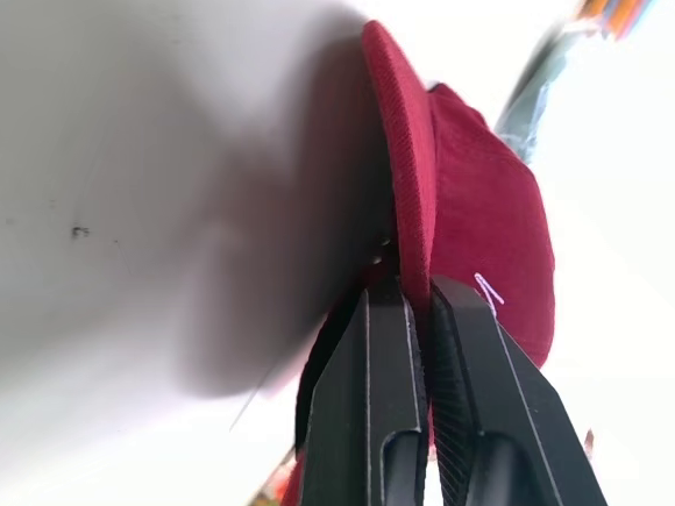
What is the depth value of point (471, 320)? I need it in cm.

Looks like 7.3 centimetres.

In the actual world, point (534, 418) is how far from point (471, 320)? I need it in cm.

About 1.8 centimetres.

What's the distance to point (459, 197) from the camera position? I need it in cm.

Maybe 15.5 centimetres.

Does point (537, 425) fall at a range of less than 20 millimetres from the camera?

No.

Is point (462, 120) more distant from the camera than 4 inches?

Yes.

